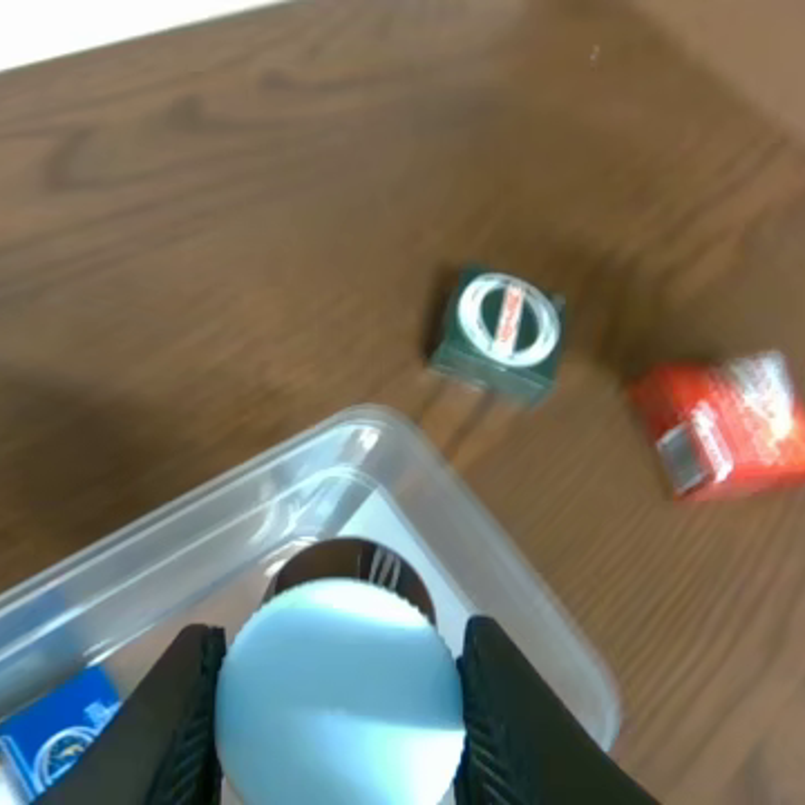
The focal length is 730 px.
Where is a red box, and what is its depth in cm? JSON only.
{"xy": [741, 446], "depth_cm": 36.8}
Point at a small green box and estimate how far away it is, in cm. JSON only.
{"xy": [502, 334], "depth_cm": 38.0}
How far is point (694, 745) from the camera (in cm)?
32.1
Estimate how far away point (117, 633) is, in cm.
27.9
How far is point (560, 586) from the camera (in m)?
0.345
